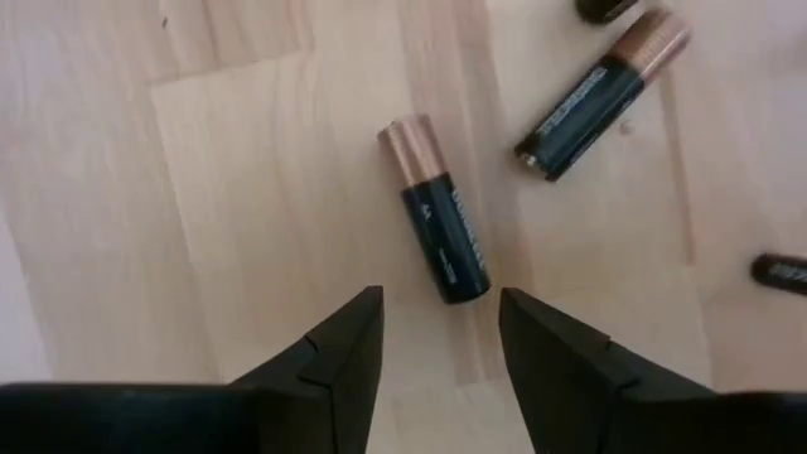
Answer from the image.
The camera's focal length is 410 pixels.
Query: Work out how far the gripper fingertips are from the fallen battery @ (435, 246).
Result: 1.6 centimeters
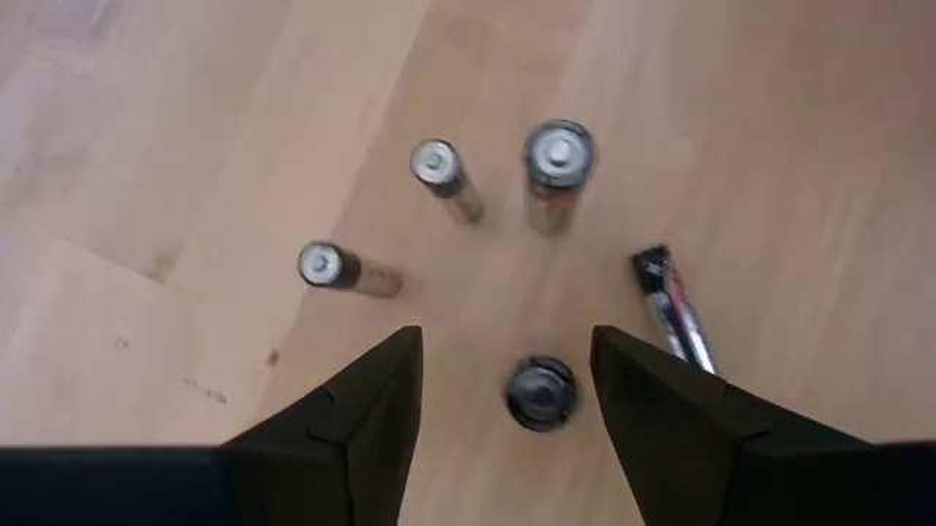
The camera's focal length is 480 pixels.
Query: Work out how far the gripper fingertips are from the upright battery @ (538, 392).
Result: 2.2 centimeters
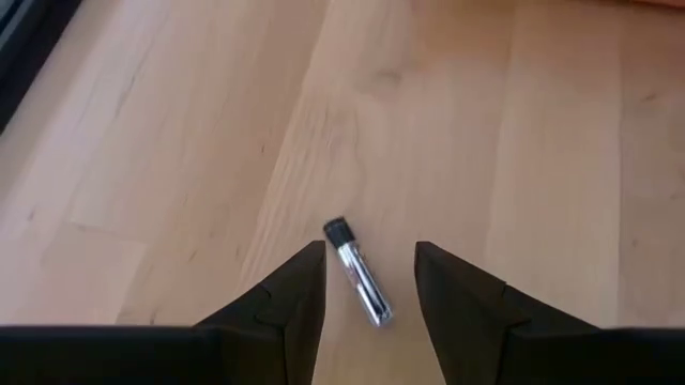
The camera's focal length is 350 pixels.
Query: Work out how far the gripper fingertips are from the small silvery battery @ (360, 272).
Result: 2.6 centimeters
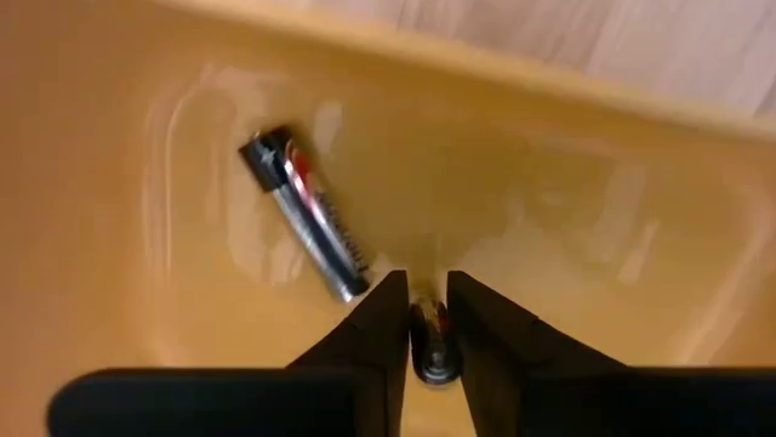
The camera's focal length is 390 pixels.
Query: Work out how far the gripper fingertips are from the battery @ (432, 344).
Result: 2.3 centimeters
